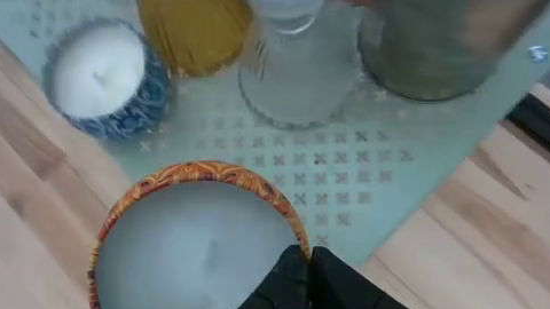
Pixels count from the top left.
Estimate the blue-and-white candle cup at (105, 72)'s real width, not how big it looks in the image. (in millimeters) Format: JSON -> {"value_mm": 67}
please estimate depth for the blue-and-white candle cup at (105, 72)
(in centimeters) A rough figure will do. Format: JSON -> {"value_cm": 19}
